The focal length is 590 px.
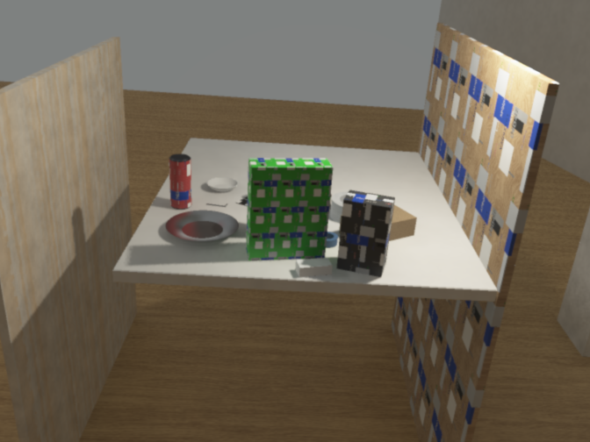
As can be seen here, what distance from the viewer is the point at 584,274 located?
2274 mm

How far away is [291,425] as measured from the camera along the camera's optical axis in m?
1.854

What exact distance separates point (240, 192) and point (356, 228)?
0.506m

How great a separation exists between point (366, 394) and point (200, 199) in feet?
3.031

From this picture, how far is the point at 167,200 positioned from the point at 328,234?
1.486ft

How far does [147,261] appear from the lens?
4.107 ft

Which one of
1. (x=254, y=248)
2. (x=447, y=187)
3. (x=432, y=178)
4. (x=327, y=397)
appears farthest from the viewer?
(x=327, y=397)

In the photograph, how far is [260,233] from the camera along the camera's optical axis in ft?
4.120

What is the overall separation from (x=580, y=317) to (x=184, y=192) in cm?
167.5

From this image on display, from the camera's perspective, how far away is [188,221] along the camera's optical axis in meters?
1.428

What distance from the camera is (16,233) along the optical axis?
50.19 inches

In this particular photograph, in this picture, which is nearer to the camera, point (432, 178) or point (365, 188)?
point (365, 188)

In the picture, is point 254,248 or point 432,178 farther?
point 432,178

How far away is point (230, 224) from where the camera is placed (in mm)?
1416

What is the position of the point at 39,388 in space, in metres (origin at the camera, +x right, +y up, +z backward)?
(-0.617, -0.404, -1.444)

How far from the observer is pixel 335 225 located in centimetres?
147.0

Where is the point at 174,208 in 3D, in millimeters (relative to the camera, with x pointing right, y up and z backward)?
(-305, 32, -1501)

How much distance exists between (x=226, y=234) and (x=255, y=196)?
179mm

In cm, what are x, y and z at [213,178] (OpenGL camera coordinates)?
(-22.8, 12.0, -166.5)

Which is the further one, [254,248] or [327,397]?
[327,397]

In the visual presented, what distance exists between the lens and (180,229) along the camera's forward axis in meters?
1.388

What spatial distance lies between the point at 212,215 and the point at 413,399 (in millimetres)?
971

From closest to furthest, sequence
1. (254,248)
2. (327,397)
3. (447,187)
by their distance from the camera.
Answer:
(254,248), (447,187), (327,397)
